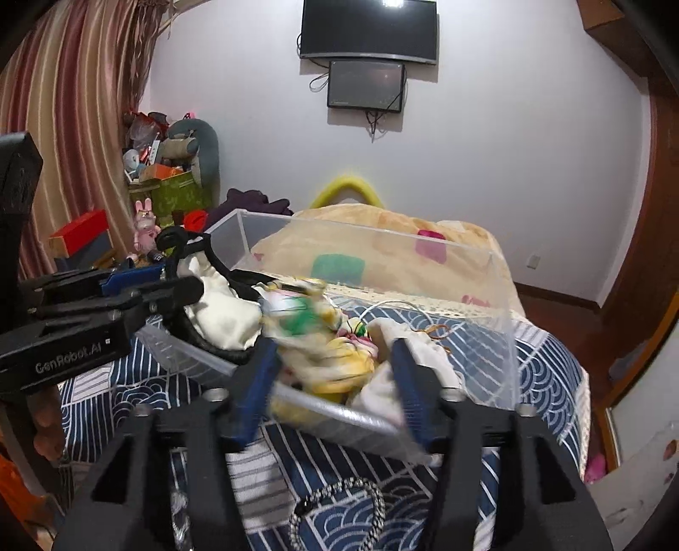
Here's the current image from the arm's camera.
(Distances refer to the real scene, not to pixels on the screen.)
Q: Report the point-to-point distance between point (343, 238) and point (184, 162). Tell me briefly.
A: Best guess: 166.6 cm.
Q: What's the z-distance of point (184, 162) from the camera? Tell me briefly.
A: The camera is 138.0 cm from point (184, 162).
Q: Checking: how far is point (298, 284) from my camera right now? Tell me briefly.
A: The depth is 15.3 cm.
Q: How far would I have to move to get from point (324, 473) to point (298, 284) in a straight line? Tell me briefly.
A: approx 12.3 cm
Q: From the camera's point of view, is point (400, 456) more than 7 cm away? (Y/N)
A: Y
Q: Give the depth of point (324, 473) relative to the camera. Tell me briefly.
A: It's roughly 13.5 cm from the lens.
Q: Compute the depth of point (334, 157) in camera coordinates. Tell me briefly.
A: It's 138.1 cm away.
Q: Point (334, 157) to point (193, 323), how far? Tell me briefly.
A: 144.2 cm
